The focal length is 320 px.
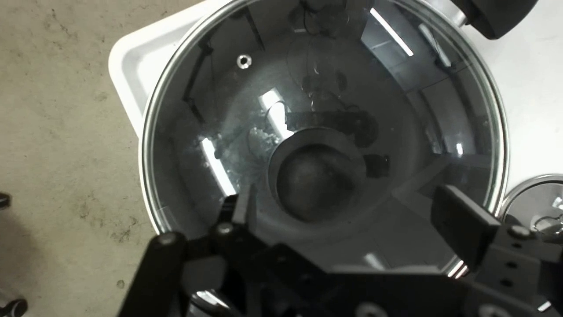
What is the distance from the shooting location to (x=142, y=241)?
1246mm

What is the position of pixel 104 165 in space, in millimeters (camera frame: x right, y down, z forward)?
(-673, 23, 1212)

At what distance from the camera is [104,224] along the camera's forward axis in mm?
1249

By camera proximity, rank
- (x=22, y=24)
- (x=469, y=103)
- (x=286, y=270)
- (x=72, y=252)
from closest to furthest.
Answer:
(x=286, y=270) → (x=469, y=103) → (x=22, y=24) → (x=72, y=252)

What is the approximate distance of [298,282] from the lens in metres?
0.084

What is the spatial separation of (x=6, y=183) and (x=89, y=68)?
1.878 ft

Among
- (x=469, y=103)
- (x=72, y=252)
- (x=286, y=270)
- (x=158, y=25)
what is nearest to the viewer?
(x=286, y=270)

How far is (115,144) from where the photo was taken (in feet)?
3.925

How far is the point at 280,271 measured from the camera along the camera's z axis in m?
0.088

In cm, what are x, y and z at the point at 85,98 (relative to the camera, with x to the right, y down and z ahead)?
(-72.1, -22.0, 117.7)

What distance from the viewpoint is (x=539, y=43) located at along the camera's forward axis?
301 mm

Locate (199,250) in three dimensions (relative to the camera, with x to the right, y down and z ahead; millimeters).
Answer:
(-29, 31, 111)

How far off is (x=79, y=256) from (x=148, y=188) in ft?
4.200

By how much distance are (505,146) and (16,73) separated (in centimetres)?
150.5

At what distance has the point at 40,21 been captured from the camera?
1.142 metres

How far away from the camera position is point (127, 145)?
119.3 centimetres

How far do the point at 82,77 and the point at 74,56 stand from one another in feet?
0.244

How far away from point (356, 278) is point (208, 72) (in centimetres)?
24.1

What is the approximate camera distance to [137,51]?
13.81 inches

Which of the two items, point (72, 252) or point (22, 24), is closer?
point (22, 24)

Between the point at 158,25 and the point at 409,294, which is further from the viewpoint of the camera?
the point at 158,25

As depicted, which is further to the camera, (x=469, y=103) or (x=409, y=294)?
(x=469, y=103)

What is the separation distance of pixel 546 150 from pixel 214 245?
35.3 centimetres
